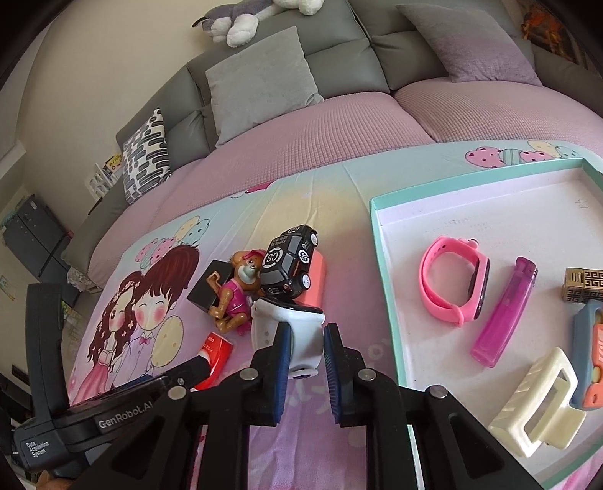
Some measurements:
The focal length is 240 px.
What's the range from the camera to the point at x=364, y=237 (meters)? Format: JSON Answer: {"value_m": 0.201}
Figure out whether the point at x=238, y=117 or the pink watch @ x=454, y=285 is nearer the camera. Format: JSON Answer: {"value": "pink watch @ x=454, y=285"}
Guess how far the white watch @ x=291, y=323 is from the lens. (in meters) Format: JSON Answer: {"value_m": 0.107}
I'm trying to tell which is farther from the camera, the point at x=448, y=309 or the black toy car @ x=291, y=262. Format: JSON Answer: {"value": "black toy car @ x=291, y=262"}
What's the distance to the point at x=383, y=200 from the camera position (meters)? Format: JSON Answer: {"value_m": 0.183}
